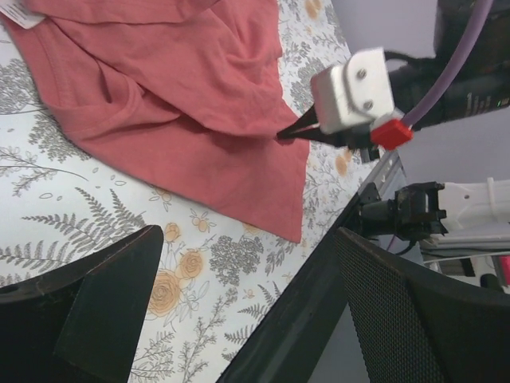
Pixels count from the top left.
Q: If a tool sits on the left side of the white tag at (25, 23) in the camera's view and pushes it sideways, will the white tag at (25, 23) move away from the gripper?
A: no
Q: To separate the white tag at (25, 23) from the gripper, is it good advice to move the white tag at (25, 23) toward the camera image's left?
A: yes
